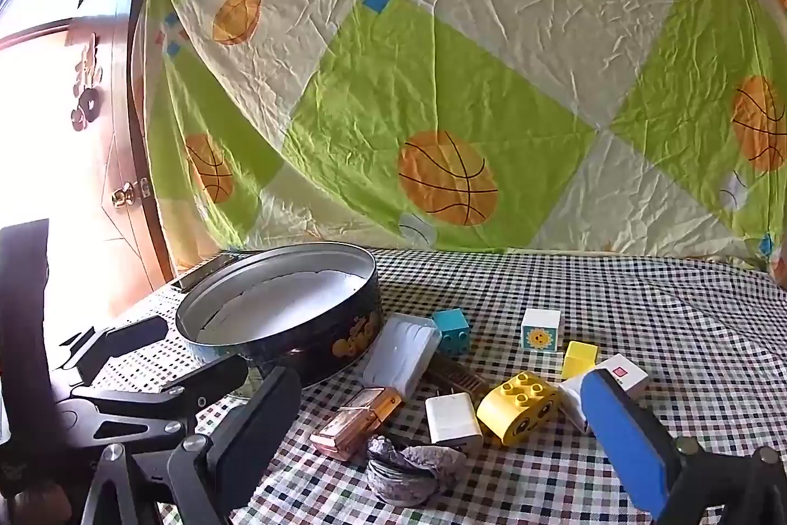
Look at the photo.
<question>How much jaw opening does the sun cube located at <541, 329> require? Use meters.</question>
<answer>I'd estimate 0.038 m.</answer>
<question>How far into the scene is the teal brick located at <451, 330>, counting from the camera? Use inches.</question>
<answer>13.1 in from the camera.</answer>
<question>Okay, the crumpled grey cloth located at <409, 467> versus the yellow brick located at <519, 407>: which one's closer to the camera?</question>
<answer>That would be the crumpled grey cloth.</answer>
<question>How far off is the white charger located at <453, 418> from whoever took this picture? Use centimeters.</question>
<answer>Approximately 24.1 cm.</answer>
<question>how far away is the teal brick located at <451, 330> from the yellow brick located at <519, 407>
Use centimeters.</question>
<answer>About 12.2 cm.</answer>
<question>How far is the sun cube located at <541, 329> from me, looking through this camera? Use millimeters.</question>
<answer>Estimated at 325 mm.</answer>
